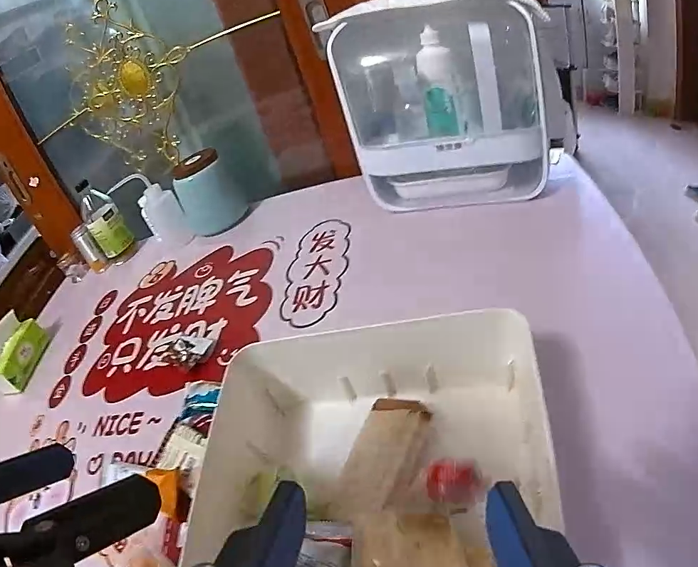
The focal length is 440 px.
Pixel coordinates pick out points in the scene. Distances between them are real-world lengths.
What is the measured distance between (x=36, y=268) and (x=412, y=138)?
1.721 meters

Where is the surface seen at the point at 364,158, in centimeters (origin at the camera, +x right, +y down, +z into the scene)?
(1.7, -16.6, 56.0)

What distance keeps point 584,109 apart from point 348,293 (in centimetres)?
289.0

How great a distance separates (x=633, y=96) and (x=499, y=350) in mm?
3031

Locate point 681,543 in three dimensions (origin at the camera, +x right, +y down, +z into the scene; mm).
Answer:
(238, 173, 200)

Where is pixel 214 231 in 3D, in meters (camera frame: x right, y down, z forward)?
(-0.237, -0.099, 0.749)

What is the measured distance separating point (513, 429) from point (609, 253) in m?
0.262

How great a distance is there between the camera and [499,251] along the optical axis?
19.45 inches

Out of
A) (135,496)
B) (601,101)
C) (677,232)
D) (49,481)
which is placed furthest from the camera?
(601,101)

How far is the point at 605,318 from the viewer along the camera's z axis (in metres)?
0.376

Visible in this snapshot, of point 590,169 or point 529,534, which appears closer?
point 529,534

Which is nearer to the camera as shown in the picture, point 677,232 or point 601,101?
point 677,232

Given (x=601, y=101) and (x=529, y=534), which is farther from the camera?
(x=601, y=101)

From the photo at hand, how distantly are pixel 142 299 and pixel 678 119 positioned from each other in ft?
10.710

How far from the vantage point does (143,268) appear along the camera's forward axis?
0.768 meters

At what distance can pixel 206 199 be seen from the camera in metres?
0.711

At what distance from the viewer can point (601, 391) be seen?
1.045 ft

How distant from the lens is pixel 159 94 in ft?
2.312

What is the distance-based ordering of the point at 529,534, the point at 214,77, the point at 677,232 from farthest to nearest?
the point at 677,232 → the point at 214,77 → the point at 529,534

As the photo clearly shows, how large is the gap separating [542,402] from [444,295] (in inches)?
9.15

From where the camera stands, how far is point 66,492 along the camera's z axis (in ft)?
1.368

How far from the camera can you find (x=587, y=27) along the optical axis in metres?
2.304

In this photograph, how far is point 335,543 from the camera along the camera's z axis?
10.32 inches
